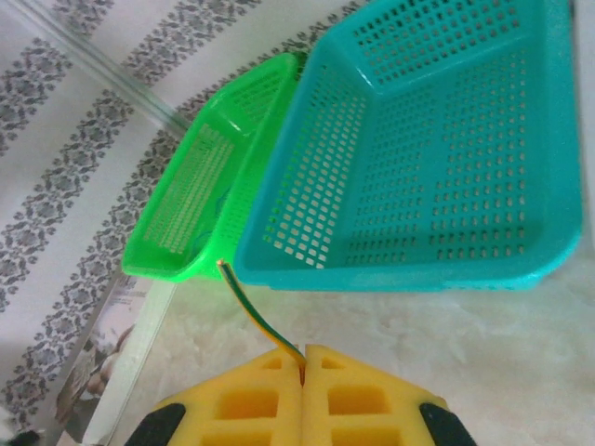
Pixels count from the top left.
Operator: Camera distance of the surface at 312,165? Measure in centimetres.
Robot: It's about 41.1cm away.
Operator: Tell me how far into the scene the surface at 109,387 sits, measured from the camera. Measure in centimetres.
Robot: About 52.2cm.
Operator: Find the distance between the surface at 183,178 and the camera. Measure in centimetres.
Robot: The surface at 183,178 sits about 64.6cm away.
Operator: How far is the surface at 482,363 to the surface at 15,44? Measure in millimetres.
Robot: Roughly 861mm in a straight line.
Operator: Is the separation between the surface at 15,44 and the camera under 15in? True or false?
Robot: False.
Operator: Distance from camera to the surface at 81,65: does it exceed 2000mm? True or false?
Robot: False.
